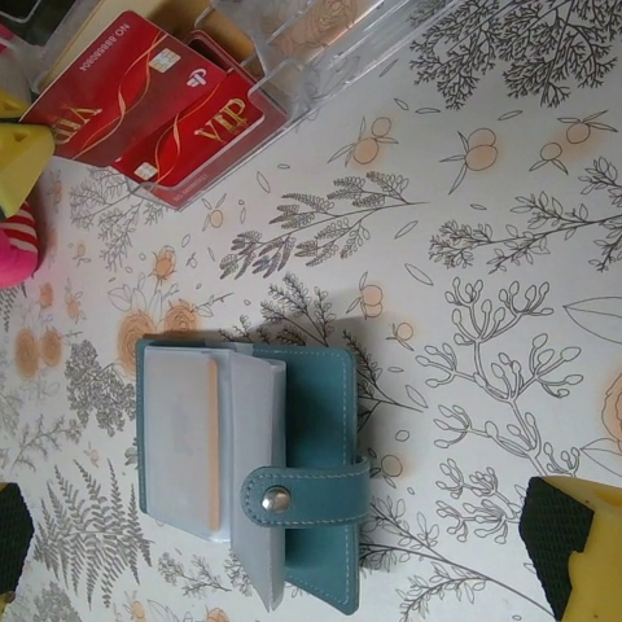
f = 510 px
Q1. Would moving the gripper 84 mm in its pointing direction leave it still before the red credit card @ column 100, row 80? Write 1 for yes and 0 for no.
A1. 1

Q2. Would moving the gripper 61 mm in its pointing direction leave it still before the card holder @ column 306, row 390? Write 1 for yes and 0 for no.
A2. 1

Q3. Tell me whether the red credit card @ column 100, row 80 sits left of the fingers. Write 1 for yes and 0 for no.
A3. 1

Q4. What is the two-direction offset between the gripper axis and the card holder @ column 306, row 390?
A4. 1.4 cm right, 4.3 cm down.

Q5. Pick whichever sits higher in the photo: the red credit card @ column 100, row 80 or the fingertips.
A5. The red credit card @ column 100, row 80.

